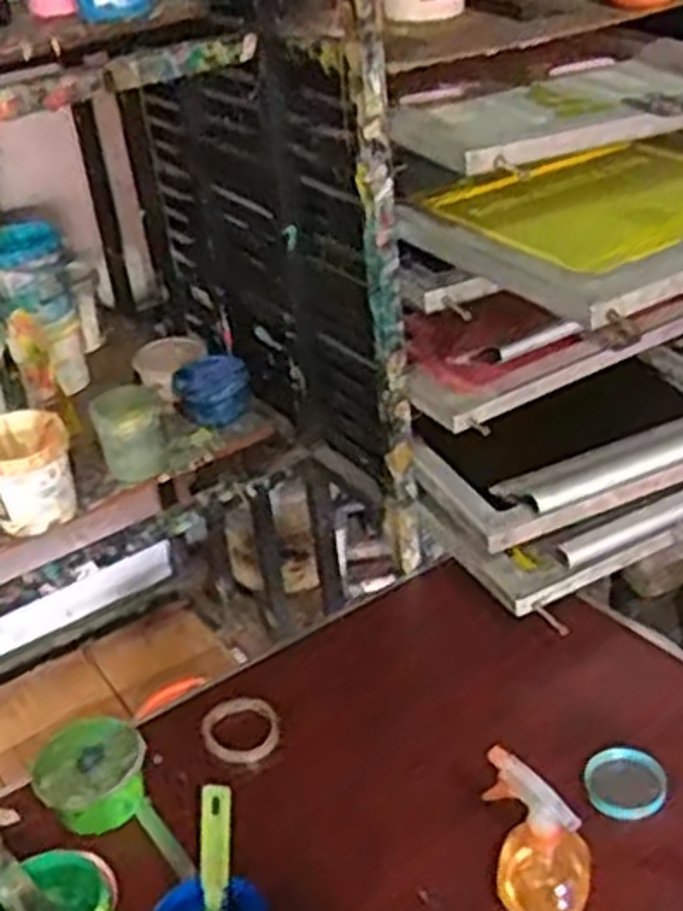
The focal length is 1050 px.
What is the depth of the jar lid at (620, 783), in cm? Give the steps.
Edge pixels: (583, 783), (668, 783)
Actual span: about 8.7 cm
Apparent span = 668 - 583 = 85 px
Distance = focal length * actual span / apparent span = 1050 * 8.7 / 85 = 107.5 cm
